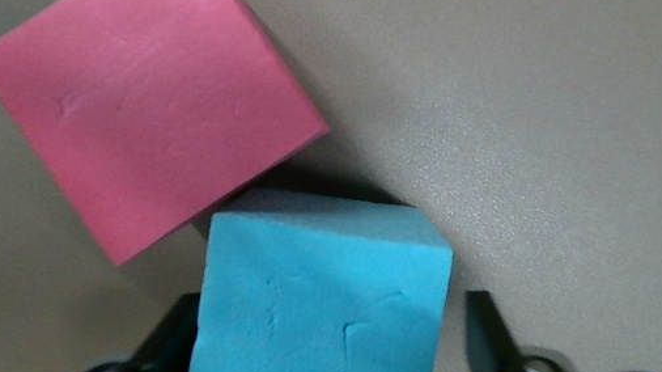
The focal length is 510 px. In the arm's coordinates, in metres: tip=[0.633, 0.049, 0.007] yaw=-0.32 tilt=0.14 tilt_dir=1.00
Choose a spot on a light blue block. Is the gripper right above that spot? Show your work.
Light blue block: pixel (325, 288)
Going straight down, the gripper lands at: (337, 304)
Offset right in the image ≈ -0.002 m
Offset up in the image ≈ 0.019 m
Image right, in the arm's axes = (cos(yaw), sin(yaw)) = (cos(-0.32), sin(-0.32)) = (0.949, -0.315)
Image up, in the arm's axes = (-sin(yaw), cos(yaw)) = (0.315, 0.949)
Move = offset right × image right + offset up × image up = -0.002 × (0.949, -0.315) + 0.019 × (0.315, 0.949) = (0.004, 0.019) m
Goal = tip + move = (0.633, 0.049) + (0.004, 0.019) = (0.637, 0.068) m
Distance to move = √(0.004² + 0.019²) = 0.019 m
Lined up (within 0.02 m)? 0.019 < 0.02, so yes
